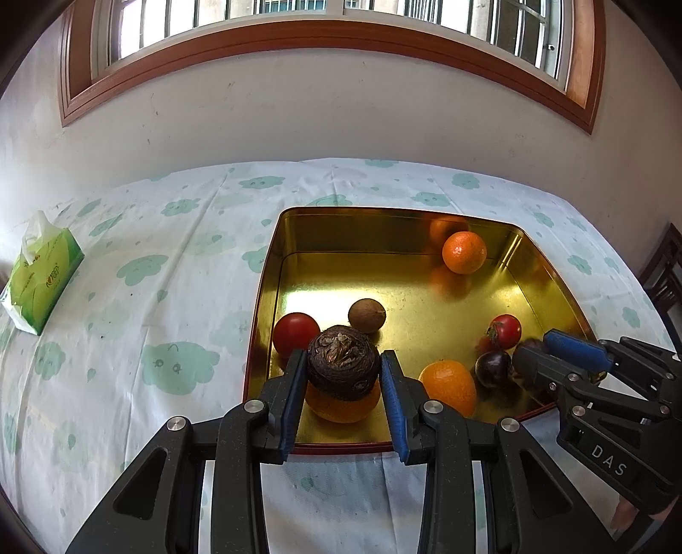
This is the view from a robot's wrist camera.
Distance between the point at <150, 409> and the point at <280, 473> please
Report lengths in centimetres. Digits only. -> 9.8
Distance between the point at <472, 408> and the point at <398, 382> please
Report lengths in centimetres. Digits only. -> 7.0
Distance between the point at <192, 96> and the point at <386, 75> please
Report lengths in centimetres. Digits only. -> 41.0
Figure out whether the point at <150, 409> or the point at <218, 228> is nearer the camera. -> point at <150, 409>
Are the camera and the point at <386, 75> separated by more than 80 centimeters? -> no
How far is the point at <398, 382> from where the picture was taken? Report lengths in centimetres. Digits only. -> 9.0
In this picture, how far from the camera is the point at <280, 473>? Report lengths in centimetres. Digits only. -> 11.6
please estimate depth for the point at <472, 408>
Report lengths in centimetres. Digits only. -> 12.3
